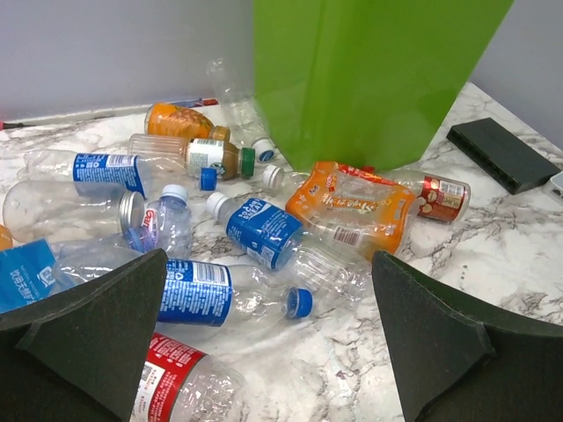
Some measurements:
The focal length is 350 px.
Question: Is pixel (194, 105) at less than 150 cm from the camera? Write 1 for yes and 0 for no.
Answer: 1

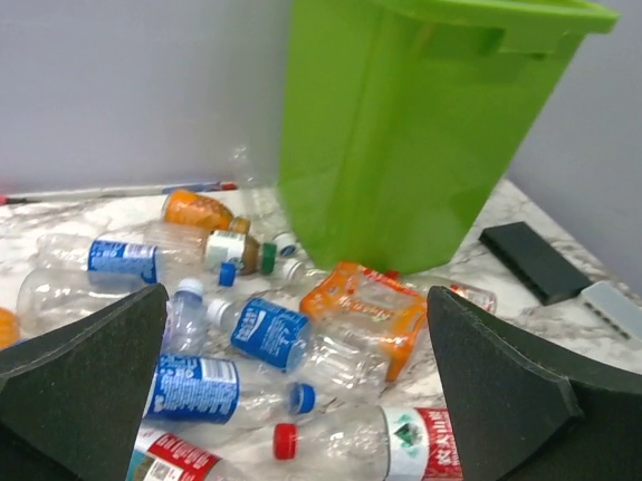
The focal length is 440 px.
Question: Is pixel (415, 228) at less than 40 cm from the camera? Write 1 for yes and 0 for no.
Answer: 0

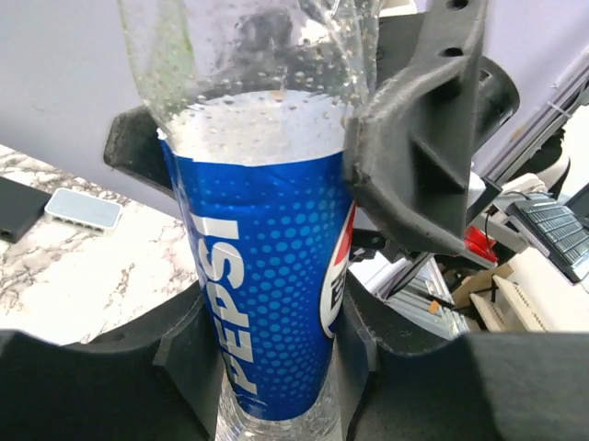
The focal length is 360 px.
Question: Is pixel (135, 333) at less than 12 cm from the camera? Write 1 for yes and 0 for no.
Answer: 1

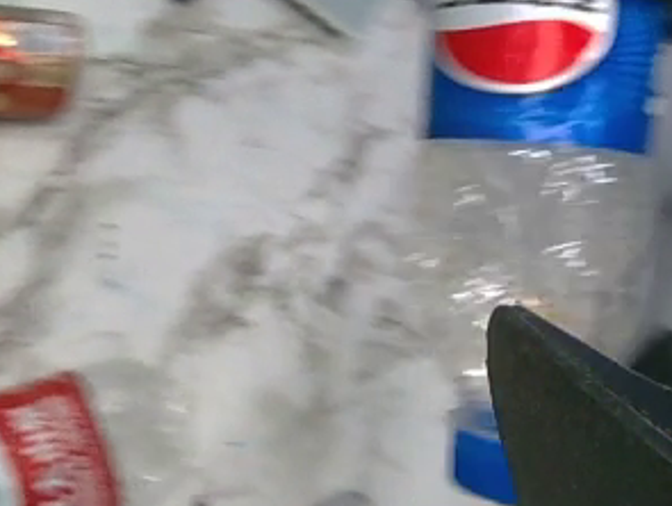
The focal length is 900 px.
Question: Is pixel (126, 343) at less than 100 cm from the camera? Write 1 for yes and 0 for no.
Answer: 1

